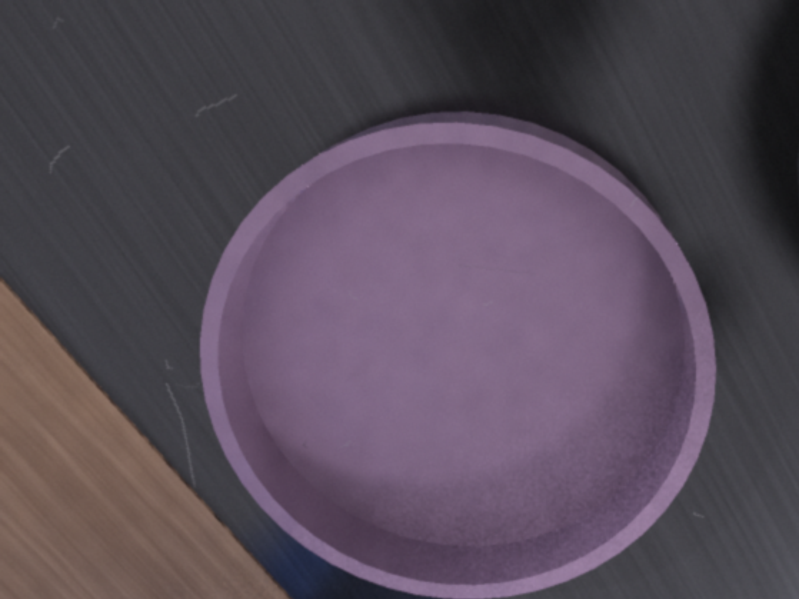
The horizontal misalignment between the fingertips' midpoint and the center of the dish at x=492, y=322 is 1.9 cm.
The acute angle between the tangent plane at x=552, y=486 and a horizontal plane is 0°.
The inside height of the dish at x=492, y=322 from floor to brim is 1.1 cm.
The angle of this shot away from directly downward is 21°.
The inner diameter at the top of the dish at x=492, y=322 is 7.5 cm.
